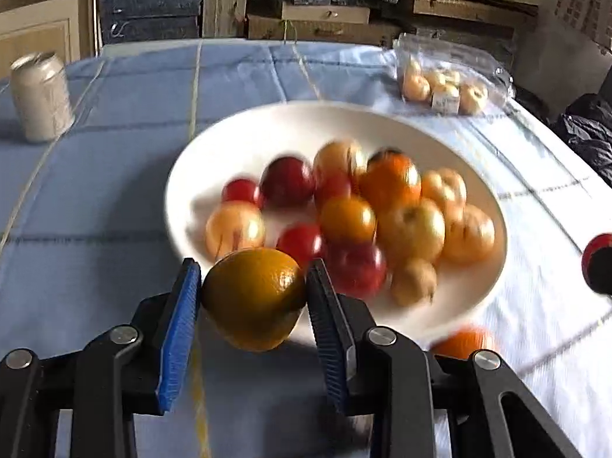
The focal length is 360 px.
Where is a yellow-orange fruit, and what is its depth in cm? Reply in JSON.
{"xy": [254, 298], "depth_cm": 10.7}
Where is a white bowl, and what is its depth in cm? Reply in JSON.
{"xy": [194, 160], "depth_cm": 27.5}
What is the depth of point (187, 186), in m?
0.254
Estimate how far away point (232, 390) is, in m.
0.167
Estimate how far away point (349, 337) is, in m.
0.079
